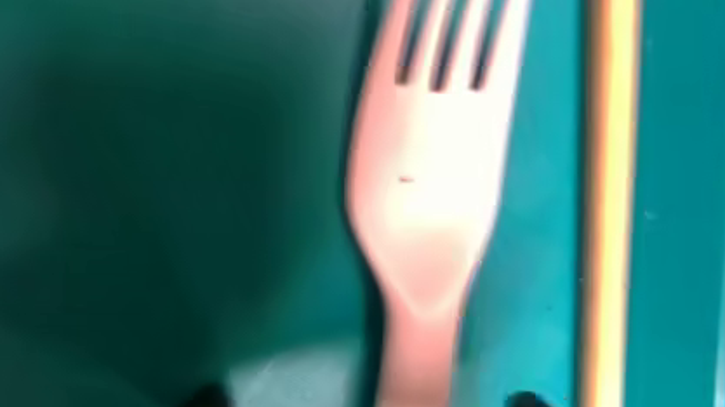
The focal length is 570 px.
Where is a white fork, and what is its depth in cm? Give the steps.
Location: (428, 152)
Edges: (348, 209), (490, 231)
Span in the image = sqrt((490 - 348)^2 + (231 - 209)^2) = 144 px
True span: about 2.4 cm
Depth = focal length * true span / span in the image = 570 * 2.4 / 144 = 9.5 cm
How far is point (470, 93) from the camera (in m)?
0.089
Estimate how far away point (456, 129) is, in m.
0.089
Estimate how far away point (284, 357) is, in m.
0.098
